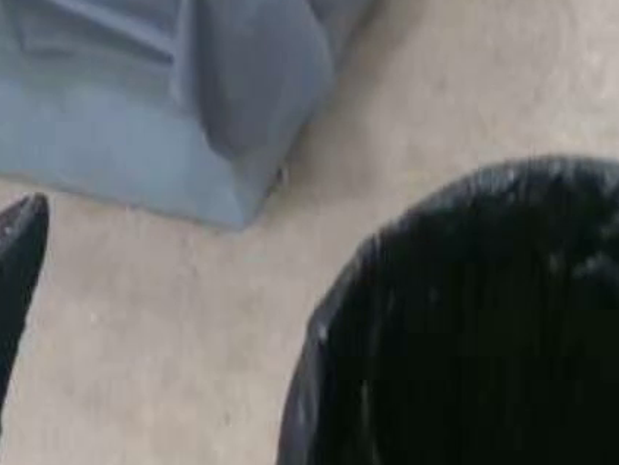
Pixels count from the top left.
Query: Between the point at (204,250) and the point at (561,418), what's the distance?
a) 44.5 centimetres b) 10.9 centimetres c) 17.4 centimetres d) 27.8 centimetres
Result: a
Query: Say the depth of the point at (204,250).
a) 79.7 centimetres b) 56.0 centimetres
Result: a
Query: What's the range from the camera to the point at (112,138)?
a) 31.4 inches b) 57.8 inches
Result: a
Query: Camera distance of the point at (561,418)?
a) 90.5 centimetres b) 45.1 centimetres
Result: b
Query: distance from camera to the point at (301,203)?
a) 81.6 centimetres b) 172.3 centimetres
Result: a
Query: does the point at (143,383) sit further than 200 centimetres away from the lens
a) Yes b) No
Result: b
